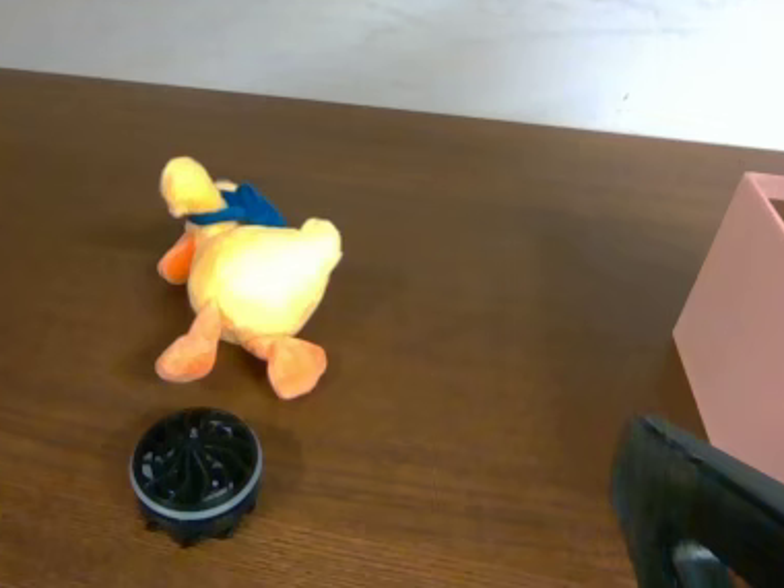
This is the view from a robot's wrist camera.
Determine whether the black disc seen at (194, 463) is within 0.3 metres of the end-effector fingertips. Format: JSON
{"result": true}
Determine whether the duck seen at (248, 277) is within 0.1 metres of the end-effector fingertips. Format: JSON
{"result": false}
